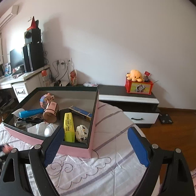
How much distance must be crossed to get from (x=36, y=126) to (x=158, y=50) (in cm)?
140.9

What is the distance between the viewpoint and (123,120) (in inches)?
10.33

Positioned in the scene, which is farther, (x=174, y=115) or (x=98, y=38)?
(x=174, y=115)

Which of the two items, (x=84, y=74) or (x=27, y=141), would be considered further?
(x=84, y=74)

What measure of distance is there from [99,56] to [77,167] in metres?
1.149

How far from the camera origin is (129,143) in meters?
0.194

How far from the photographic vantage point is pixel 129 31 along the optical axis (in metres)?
0.874

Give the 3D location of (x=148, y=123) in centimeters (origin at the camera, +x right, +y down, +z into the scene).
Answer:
(66.0, 32.3, 105.2)

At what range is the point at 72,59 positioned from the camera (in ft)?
3.706

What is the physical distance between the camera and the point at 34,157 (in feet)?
0.159

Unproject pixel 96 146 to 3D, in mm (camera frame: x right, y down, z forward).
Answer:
(-4, 110, 192)

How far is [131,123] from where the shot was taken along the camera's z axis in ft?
0.826

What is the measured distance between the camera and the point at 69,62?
1.153 m

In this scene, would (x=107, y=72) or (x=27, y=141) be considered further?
(x=107, y=72)

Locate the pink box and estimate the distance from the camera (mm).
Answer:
[74, 149], 149 mm

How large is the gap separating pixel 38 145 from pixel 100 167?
0.463 ft

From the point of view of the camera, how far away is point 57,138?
0.085 meters

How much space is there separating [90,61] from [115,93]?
50.8cm
